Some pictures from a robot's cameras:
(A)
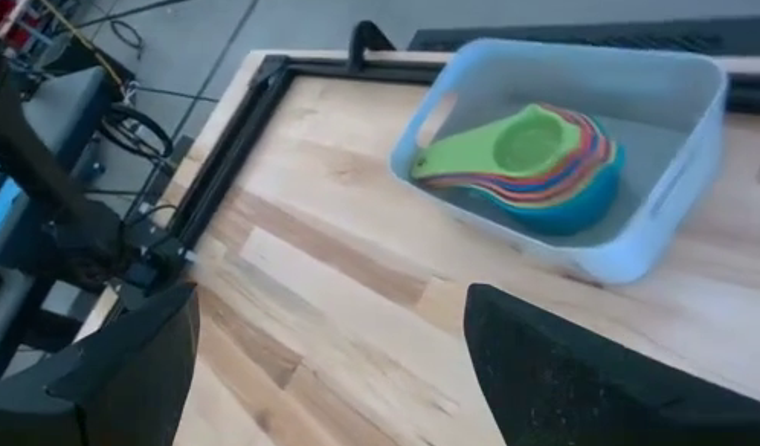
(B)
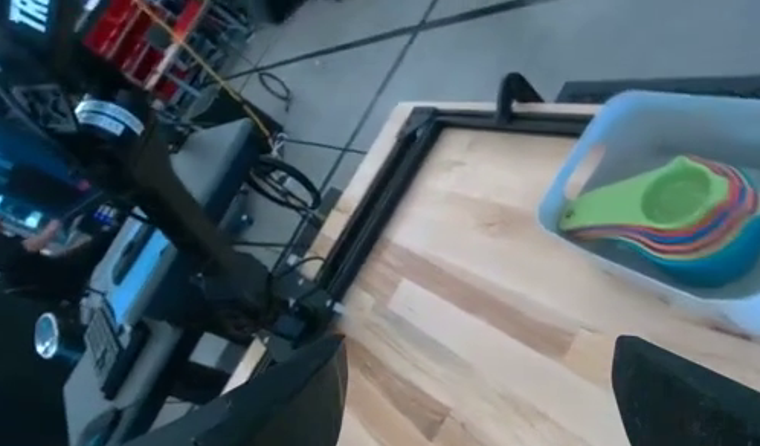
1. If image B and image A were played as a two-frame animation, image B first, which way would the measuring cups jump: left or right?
left
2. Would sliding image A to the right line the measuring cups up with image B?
yes
